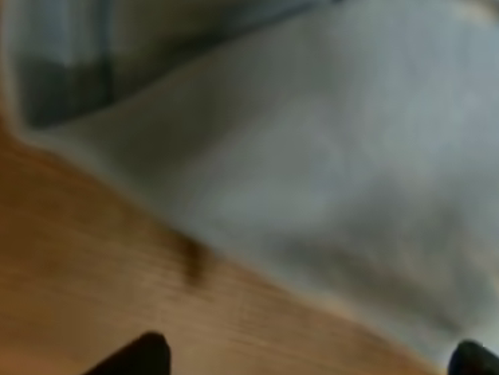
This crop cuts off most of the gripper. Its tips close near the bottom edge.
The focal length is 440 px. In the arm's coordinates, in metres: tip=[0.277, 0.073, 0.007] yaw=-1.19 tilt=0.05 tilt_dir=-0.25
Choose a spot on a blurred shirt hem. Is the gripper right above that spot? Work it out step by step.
Blurred shirt hem: pixel (420, 174)
Spot straight below the gripper: (307, 308)
Gap right in the image ≈ 0.025 m
Gap up in the image ≈ 0.036 m
Image right, in the arm's axes = (cos(yaw), sin(yaw)) = (cos(-1.19), sin(-1.19)) = (0.372, -0.928)
Image up, in the arm's axes = (-sin(yaw), cos(yaw)) = (0.928, 0.372)
Move = gap right × image right + gap up × image up = 0.025 × (0.372, -0.928) + 0.036 × (0.928, 0.372) = (0.043, -0.010) m
Target = tip + move = (0.277, 0.073) + (0.043, -0.010) = (0.320, 0.063) m
Distance to move = √(0.043² + (-0.010)²) = 0.044 m
Lined up (within 0.02 m)? 0.044 ≥ 0.02, so no
